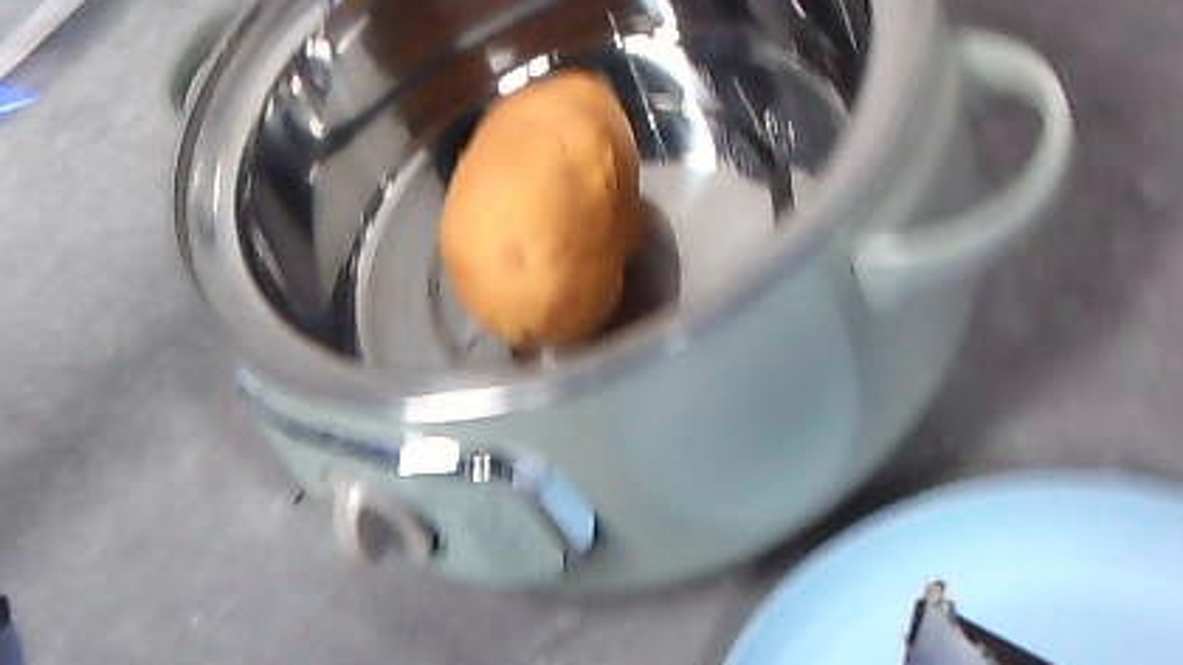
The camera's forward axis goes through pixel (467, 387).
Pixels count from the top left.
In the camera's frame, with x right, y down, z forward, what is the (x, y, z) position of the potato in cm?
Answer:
2.1, -5.5, 39.2
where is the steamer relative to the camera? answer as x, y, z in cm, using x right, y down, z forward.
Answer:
5.3, 1.0, 32.9
